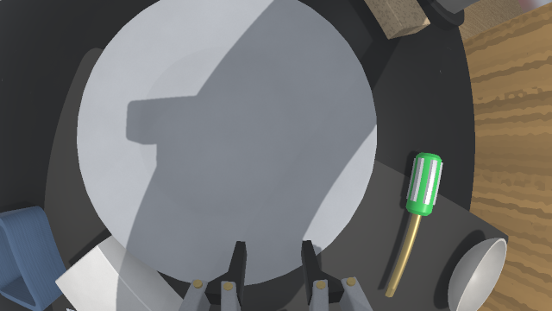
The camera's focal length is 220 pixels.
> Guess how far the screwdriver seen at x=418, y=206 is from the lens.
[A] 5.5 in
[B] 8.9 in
A
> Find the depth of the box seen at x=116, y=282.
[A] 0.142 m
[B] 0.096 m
B
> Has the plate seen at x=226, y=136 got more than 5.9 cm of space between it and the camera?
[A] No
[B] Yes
B
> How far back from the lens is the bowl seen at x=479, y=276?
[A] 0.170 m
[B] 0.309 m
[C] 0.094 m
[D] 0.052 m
A
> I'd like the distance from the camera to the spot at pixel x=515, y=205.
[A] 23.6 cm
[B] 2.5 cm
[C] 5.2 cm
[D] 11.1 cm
A
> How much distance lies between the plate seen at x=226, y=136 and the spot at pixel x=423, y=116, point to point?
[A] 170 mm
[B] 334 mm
A
